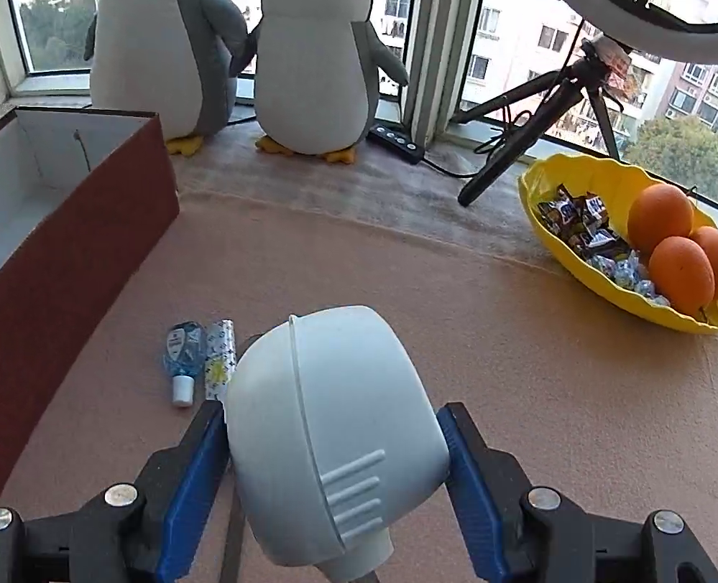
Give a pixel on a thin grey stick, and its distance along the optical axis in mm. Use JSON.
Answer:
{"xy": [233, 545], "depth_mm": 207}

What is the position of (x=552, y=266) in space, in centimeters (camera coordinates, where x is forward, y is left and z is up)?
(37.6, -17.6, 2.3)

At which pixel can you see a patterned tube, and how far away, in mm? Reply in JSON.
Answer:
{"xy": [217, 357], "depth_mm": 271}

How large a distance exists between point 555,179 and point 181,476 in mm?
430

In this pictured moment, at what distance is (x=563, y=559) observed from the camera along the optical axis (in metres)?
0.058

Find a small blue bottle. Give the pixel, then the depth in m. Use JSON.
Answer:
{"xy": [182, 357], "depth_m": 0.263}

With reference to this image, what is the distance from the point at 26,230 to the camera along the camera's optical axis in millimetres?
339

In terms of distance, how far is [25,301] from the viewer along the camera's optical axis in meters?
0.207

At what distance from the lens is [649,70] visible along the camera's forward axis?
387 mm

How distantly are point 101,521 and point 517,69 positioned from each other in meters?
0.525

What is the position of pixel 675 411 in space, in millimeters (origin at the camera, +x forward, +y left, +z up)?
(287, -261, -96)

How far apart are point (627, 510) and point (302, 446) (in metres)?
0.273

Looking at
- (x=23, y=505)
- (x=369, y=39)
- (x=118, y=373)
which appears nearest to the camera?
(x=23, y=505)

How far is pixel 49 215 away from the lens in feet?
0.700

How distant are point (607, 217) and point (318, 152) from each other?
0.986 feet

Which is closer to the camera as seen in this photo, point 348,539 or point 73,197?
point 348,539

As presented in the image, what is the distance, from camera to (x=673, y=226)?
354 mm

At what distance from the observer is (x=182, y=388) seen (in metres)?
0.255

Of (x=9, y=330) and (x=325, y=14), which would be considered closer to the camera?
(x=9, y=330)

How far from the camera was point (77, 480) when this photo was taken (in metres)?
0.214

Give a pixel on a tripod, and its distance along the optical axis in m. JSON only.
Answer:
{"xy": [571, 86], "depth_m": 0.340}

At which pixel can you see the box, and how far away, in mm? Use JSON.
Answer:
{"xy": [43, 300], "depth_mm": 223}
